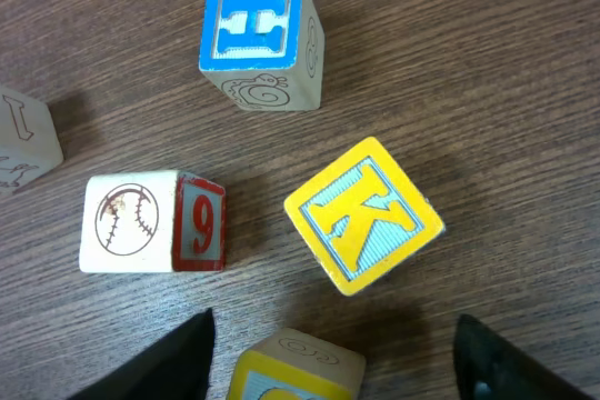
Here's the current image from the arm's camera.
How far does the small wooden cube at pixel (22, 155) sit from the gripper fingertips?
=> 0.130 metres
How far forward until the jaws are level with the yellow-faced cube at pixel (366, 220)?
=> 0.007 metres
Give me the in-plane correction for aiming the gripper at the yellow-faced cube at pixel (366, 220).
=> 0.008 metres right, 0.029 metres up
